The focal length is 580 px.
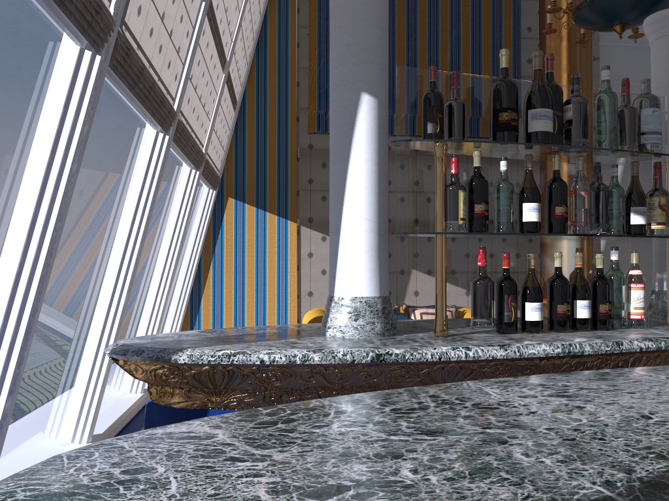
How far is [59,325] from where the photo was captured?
22.0 metres

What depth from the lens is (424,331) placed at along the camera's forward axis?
182 centimetres

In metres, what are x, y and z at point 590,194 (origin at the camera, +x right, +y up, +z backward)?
(1.35, 0.35, -3.22)

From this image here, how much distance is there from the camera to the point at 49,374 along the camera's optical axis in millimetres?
21877

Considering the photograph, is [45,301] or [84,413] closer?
[84,413]

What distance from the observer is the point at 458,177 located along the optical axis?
167 centimetres

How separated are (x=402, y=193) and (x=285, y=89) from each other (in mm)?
5660

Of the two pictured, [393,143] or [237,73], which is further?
[237,73]

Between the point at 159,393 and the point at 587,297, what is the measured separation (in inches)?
50.7

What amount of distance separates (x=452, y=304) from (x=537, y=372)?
361 millimetres

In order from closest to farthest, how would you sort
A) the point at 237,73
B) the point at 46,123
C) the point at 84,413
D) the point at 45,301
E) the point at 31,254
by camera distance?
the point at 31,254, the point at 84,413, the point at 46,123, the point at 237,73, the point at 45,301

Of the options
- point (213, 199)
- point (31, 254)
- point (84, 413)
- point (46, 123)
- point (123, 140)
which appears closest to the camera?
point (31, 254)

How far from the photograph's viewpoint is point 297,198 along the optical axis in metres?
7.14

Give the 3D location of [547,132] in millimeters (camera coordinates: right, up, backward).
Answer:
(598, 372, -1727)

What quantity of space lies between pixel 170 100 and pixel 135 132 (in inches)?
856

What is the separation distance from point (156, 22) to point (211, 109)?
7.38 feet

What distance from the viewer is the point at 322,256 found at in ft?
23.2

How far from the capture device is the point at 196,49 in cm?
401

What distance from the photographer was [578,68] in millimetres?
5588

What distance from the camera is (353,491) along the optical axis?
1.73 feet

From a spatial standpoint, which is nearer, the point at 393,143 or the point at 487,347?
the point at 487,347

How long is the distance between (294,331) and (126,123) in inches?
954

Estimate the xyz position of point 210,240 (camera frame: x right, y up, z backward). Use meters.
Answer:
(-1.63, 0.19, -6.90)
